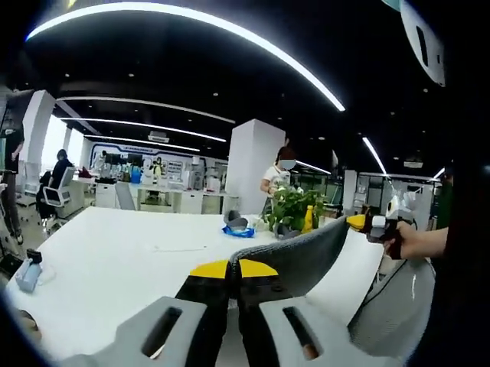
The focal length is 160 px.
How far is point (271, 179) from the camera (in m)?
1.981
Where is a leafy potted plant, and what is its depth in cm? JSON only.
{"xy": [289, 202], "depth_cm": 87.4}
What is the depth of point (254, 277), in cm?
8.2
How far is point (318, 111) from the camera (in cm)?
298.5
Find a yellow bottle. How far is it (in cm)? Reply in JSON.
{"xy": [308, 218], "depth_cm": 80.1}
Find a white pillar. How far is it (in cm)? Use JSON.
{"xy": [256, 143], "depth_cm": 367.5}
